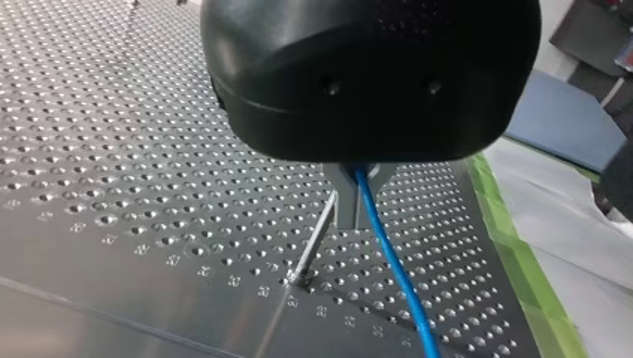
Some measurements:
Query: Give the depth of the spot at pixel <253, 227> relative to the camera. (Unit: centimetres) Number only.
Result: 34.0
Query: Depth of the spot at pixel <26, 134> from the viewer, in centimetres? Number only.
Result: 33.1
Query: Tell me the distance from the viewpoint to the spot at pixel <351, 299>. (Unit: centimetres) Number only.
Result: 31.9
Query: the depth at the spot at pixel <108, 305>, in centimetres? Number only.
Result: 24.0
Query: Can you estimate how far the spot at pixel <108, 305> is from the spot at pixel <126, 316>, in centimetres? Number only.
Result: 1.2
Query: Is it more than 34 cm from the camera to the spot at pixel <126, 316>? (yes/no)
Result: No
